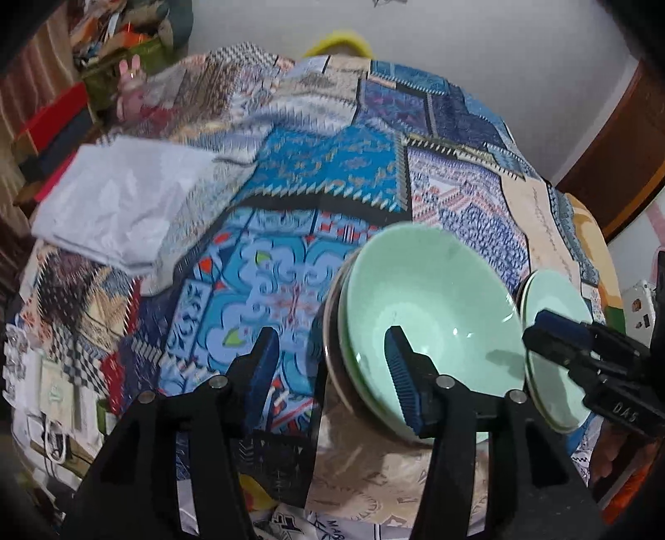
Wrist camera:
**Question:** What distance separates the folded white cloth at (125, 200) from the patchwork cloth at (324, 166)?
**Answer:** 39.9 cm

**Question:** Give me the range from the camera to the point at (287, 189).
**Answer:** 26.9 cm

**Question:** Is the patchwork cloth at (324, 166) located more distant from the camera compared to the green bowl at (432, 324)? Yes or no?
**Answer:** Yes

